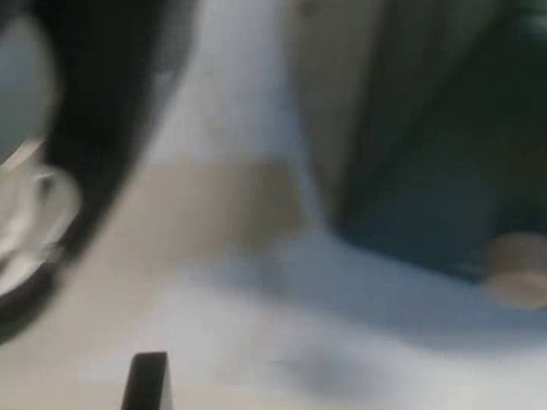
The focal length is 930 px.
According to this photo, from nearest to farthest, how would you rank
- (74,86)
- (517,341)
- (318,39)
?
(74,86) → (517,341) → (318,39)

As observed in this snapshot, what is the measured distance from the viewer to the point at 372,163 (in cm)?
35.4

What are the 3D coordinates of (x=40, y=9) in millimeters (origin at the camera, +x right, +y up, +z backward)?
(-76, 64, -300)

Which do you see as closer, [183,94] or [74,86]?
[74,86]

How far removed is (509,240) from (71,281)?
16.6 centimetres

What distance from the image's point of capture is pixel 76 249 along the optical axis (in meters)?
0.344

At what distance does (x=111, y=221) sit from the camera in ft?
1.224

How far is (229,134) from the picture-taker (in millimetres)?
406

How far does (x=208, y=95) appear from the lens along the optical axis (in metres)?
0.413

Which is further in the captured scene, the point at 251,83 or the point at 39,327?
the point at 251,83

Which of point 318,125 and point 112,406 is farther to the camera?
point 318,125

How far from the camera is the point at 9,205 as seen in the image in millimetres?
302

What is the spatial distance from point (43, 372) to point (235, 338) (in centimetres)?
7.5

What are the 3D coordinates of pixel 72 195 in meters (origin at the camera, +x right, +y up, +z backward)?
(-0.076, 0.004, -0.347)

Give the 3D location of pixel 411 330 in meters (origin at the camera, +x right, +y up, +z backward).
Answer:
(0.056, -0.052, -0.385)

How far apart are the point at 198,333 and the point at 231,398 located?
0.028m

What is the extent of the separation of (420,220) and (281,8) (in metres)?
0.142

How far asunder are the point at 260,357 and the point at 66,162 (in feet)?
0.351

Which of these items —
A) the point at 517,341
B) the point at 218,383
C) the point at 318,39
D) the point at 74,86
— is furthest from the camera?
the point at 318,39

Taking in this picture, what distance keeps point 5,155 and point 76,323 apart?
0.105 metres

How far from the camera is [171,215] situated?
382 mm

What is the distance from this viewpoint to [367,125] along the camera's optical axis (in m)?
0.389

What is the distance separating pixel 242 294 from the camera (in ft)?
1.226
